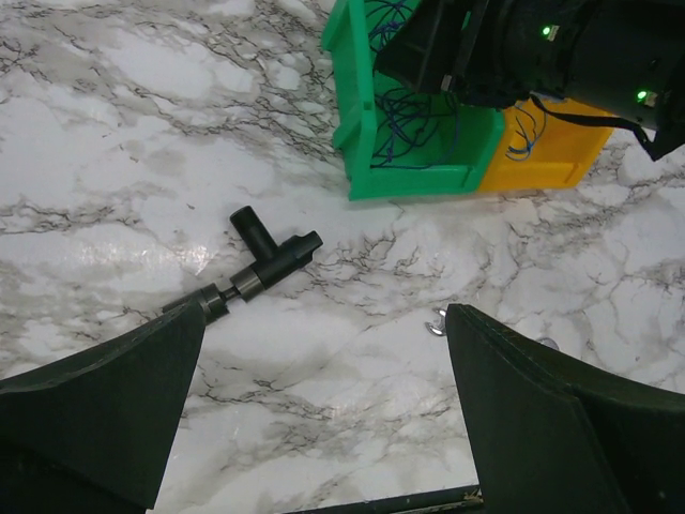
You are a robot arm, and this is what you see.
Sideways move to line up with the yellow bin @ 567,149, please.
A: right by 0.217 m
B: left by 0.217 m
A

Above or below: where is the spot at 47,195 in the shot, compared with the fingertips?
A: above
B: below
A

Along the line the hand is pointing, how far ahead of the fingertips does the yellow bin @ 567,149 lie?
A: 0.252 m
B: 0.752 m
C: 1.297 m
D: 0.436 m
A

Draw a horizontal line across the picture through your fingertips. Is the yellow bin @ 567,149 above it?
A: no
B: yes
B

